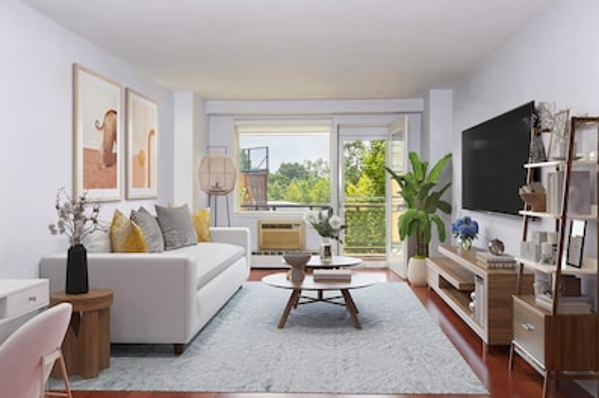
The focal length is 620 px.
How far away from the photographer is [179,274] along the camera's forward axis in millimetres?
4195

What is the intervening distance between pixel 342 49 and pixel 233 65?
1.29 metres

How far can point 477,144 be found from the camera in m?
6.30

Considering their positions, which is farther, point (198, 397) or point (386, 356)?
point (386, 356)

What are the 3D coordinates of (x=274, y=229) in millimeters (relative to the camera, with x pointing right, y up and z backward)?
(-369, -444, -9069)

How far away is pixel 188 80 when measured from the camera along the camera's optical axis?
7.21 m

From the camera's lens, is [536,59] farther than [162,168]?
No

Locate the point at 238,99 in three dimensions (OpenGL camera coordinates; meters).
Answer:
(-0.87, 1.41, -8.81)

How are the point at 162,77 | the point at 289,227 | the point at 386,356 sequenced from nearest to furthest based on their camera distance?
1. the point at 386,356
2. the point at 162,77
3. the point at 289,227

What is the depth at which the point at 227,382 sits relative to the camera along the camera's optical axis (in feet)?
12.2

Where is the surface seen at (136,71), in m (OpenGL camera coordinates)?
(-1.72, 1.34, -6.53)

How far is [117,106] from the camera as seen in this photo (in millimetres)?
5850

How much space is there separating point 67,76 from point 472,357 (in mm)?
3694

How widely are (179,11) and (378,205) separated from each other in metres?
5.46

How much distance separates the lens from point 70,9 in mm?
4332

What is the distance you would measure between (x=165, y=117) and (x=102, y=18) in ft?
10.4

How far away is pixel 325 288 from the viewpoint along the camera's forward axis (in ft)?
17.2

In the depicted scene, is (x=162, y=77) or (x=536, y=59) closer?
(x=536, y=59)

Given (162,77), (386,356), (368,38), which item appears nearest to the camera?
(386,356)

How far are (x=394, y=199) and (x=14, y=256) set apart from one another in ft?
18.9

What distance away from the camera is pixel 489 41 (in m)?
5.42

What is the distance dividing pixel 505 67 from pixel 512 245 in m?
1.55

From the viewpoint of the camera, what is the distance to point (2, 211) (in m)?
3.87
